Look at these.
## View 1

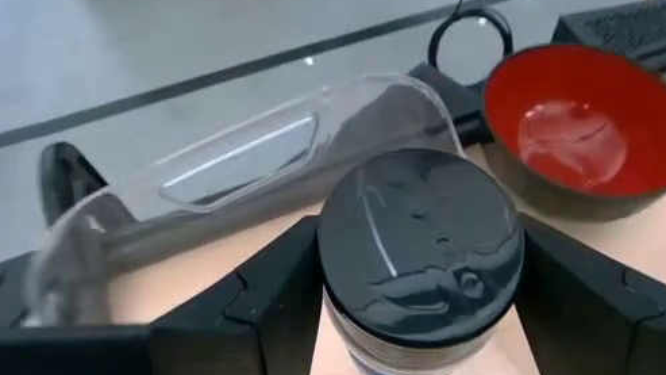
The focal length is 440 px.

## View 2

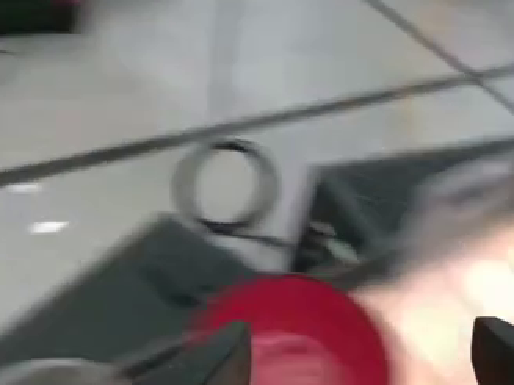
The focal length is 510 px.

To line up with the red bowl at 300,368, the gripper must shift left.
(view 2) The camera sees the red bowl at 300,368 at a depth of 0.29m.
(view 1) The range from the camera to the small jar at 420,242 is 0.08m.
